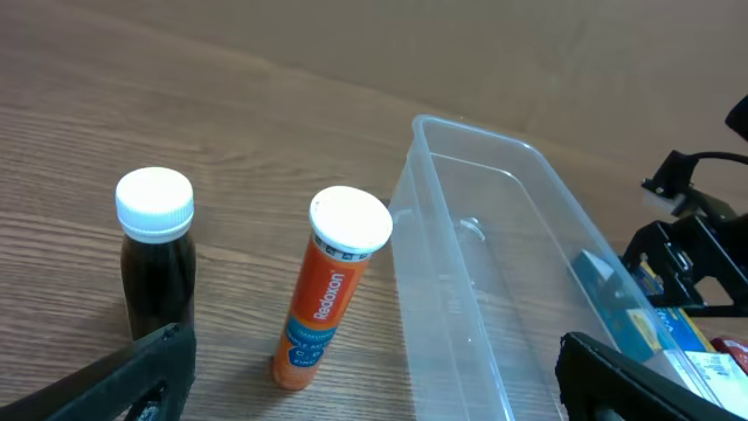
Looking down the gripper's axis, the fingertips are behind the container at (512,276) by two hundred thirty-three millimetres.
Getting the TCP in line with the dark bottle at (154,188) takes ninety-two millimetres to the left and eleven millimetres up.
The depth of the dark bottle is one hundred fifty-eight millimetres.
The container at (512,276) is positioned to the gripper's right.
